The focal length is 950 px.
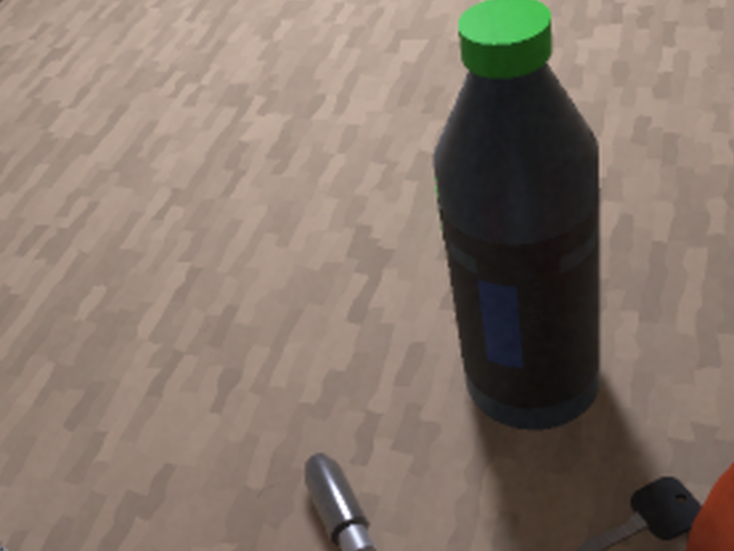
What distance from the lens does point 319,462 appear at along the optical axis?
0.404 m

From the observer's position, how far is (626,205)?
508 mm

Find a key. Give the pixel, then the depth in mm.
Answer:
(650, 515), 381 mm

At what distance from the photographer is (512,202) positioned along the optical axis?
1.082 feet

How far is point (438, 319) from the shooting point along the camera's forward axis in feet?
1.548
